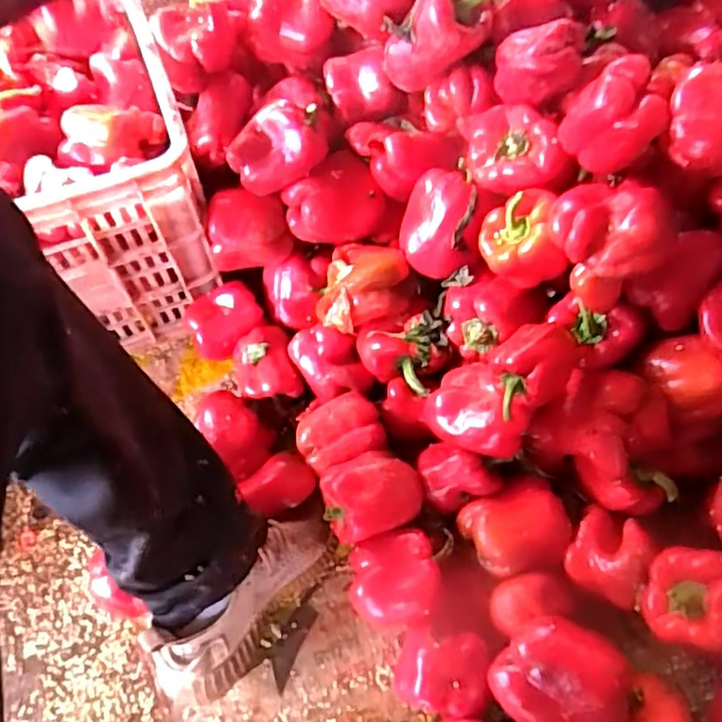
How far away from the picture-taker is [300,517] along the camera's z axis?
68.7cm

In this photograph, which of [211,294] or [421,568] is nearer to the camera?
[421,568]

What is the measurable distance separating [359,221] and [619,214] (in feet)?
0.986

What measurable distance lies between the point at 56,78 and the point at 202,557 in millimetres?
614

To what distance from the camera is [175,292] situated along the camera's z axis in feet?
2.635

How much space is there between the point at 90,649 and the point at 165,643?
0.171m

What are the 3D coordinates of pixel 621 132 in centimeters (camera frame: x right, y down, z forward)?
(22.6, -19.8, 56.0)

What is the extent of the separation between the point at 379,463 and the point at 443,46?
0.433 metres

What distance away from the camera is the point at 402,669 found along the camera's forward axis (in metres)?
0.613

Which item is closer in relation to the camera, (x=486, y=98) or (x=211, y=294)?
(x=486, y=98)

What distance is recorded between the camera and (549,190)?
25.02 inches

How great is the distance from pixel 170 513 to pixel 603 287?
45.0 centimetres

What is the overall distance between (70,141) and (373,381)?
0.445m

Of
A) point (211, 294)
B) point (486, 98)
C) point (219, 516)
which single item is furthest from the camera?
point (211, 294)

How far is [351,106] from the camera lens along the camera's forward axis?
2.538 ft

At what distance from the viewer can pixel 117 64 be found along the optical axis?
80.6cm

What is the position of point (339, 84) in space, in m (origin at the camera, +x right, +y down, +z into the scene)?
(-0.026, -0.331, 0.773)

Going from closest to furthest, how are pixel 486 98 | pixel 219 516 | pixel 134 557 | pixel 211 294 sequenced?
pixel 134 557 → pixel 219 516 → pixel 486 98 → pixel 211 294

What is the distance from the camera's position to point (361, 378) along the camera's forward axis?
30.21 inches

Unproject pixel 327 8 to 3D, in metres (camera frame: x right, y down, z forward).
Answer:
(-0.039, -0.400, 0.734)

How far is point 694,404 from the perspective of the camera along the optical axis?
0.617 m

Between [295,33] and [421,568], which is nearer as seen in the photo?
[421,568]

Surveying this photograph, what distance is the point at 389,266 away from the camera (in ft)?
2.272
